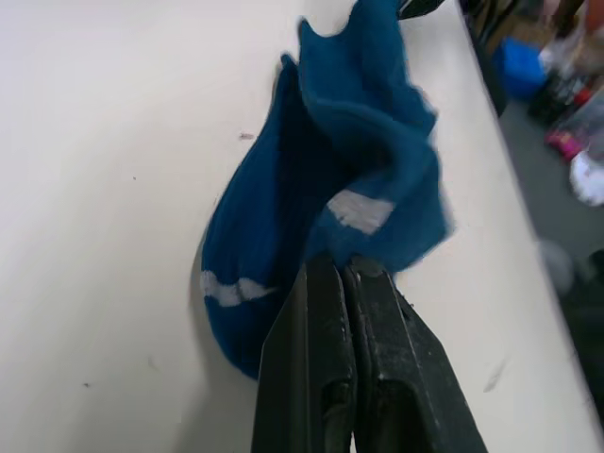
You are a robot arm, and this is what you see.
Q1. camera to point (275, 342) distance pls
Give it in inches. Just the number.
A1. 2.5

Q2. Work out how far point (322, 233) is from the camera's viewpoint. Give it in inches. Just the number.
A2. 3.8

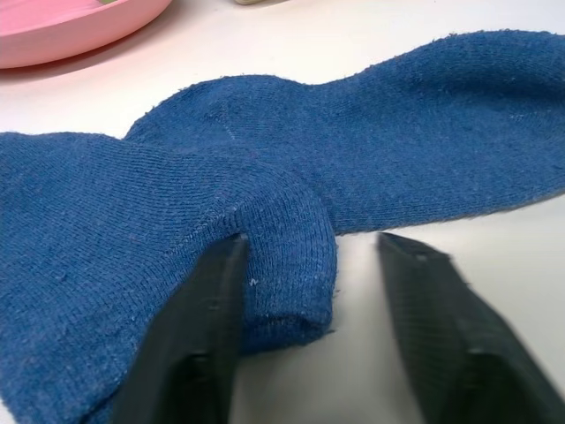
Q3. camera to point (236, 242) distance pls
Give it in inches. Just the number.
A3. 3.6

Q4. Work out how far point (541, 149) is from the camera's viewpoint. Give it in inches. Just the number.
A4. 4.5

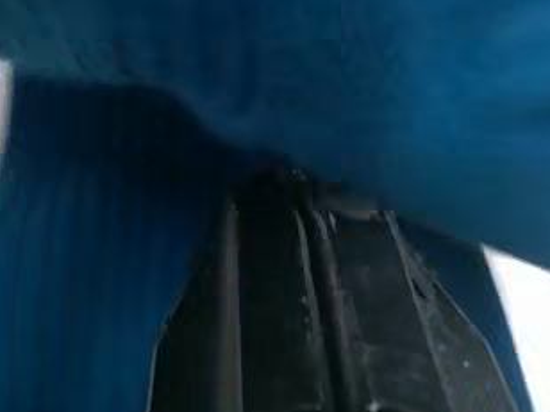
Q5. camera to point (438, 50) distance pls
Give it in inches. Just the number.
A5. 2.7

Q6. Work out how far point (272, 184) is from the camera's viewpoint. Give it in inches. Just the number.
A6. 3.4

